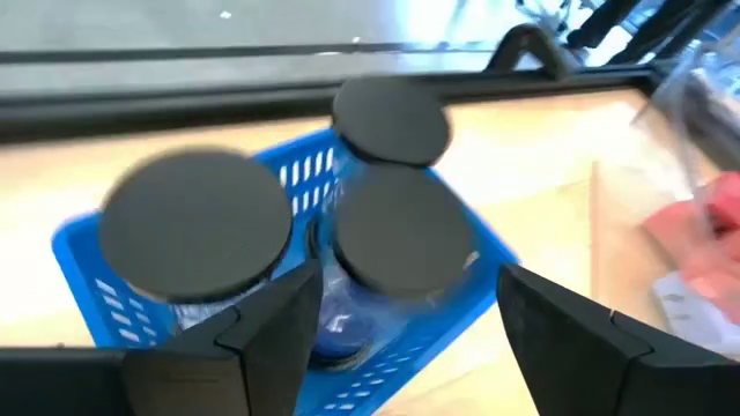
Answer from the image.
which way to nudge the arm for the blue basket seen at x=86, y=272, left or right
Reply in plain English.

The side of the gripper that the blue basket seen at x=86, y=272 is on is the left.

